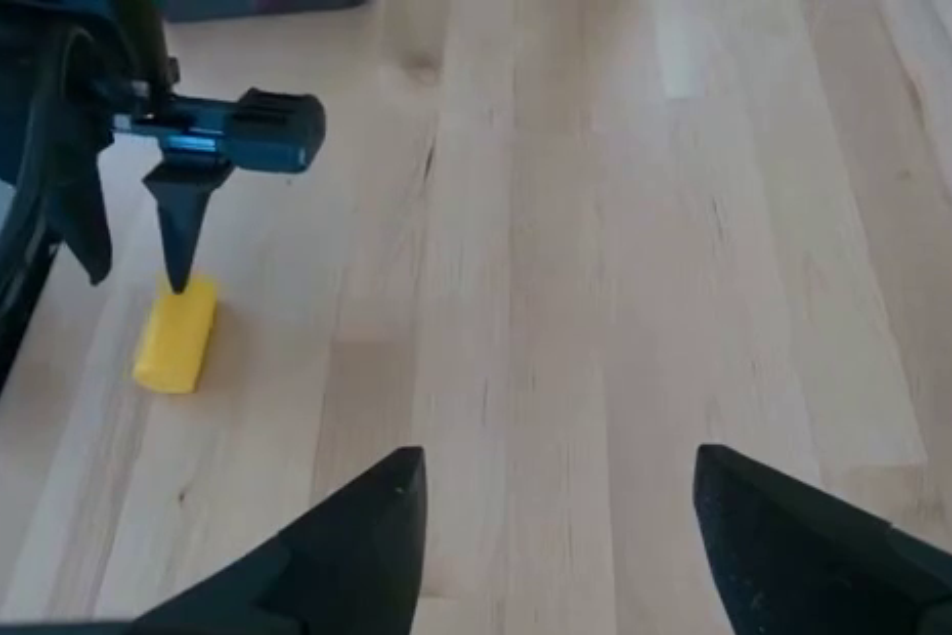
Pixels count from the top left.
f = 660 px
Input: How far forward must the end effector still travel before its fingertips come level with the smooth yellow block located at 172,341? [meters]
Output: 0.228 meters
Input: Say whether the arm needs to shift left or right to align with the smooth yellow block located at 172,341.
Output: left
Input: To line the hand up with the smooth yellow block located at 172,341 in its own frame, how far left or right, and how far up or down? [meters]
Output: left 0.186 meters; down 0.051 meters
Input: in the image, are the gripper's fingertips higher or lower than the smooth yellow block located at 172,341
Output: lower
